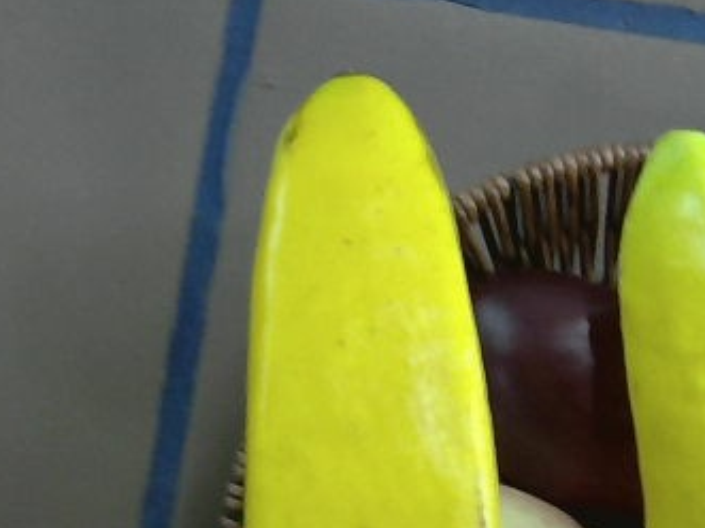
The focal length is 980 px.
Measure how much further back point (610, 139) is relative to point (495, 201). Measure in meters. Tell me briefly.

Around 0.049 m, I think.

Which one is farther, camera-wise: the dark red fruit @ (559, 375) or point (490, 45)? Answer in a sentence.

Point (490, 45) is more distant.

In this picture, how far from the camera is point (505, 463)? Measure in meters. Answer in a sentence.

I'd say 0.247 m.

